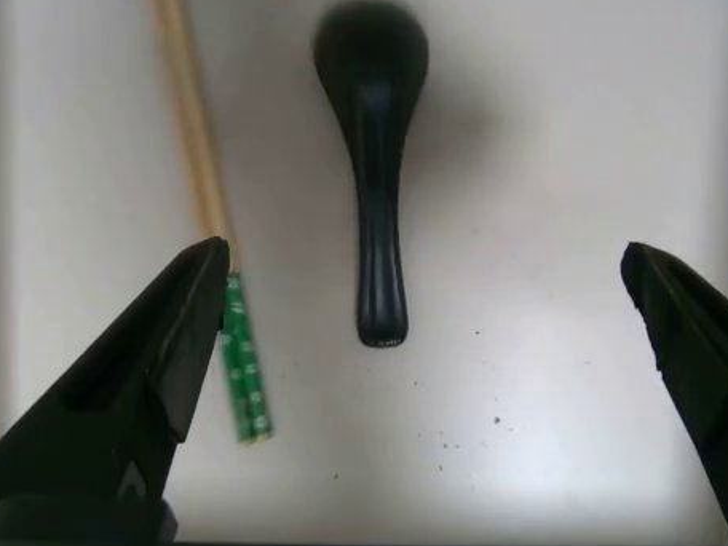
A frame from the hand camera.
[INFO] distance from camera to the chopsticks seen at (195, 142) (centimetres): 24
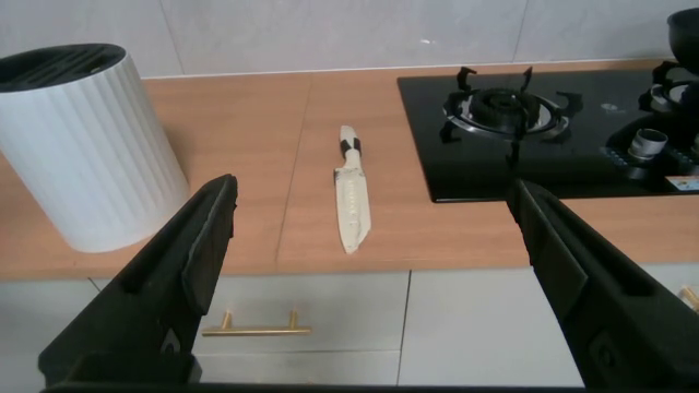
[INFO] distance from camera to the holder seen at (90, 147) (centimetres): 34
